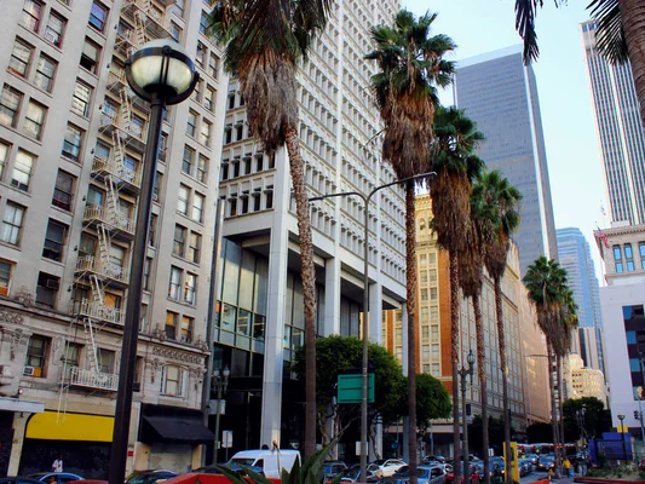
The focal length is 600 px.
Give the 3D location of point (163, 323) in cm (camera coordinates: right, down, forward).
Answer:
(-1009, 520, 3812)

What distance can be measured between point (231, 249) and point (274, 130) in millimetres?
28029

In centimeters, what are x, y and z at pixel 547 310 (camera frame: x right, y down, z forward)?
(2205, 670, 5865)

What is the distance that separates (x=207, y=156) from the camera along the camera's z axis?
4459cm

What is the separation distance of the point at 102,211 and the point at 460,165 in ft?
66.6

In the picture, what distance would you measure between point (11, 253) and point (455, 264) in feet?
74.1

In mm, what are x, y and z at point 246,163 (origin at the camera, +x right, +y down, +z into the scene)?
(-6595, -6756, 51806)

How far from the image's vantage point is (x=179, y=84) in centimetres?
655

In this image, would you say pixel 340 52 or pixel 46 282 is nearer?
pixel 46 282

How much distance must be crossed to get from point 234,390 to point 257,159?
1923 centimetres

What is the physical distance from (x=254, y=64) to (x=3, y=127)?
52.3 feet

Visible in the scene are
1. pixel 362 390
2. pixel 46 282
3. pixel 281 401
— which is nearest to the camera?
pixel 362 390

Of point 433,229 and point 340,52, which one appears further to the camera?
point 340,52

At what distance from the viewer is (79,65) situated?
34518mm

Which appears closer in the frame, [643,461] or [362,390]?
[362,390]

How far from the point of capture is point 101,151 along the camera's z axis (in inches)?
1421

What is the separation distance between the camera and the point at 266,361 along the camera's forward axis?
45.4 meters

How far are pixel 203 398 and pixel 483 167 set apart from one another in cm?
2372

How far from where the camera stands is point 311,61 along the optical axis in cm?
5644

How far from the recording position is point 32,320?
29.9 metres

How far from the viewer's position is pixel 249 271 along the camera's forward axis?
51.8 metres

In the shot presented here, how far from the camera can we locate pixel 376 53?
2792 centimetres

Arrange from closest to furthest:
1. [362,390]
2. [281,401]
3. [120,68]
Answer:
1. [362,390]
2. [120,68]
3. [281,401]
